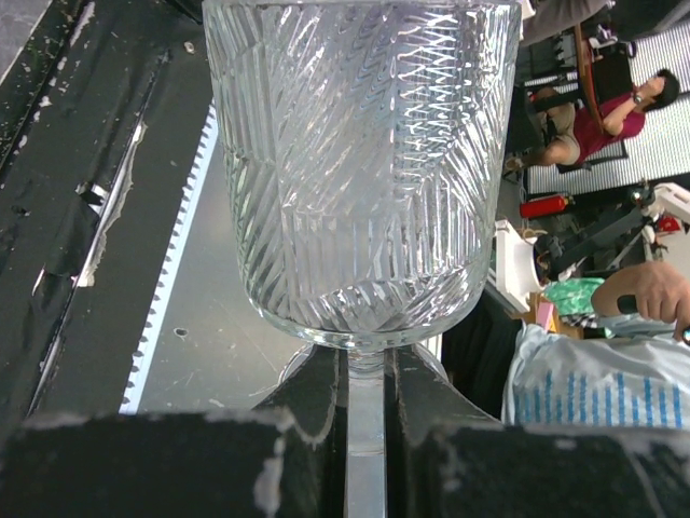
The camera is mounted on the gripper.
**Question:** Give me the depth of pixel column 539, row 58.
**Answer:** 4153 mm.

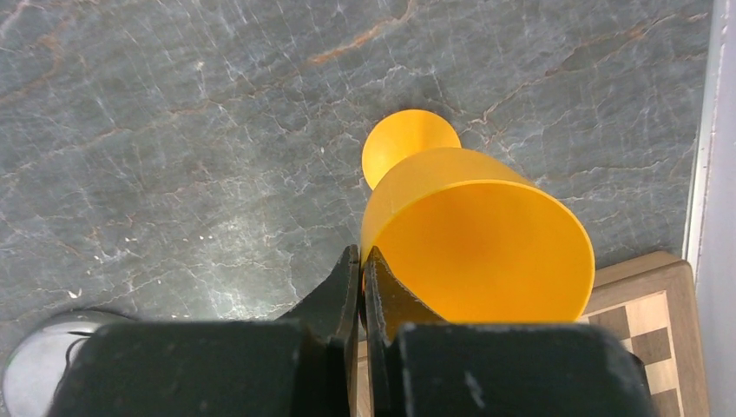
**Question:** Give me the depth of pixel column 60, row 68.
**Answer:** 269 mm.

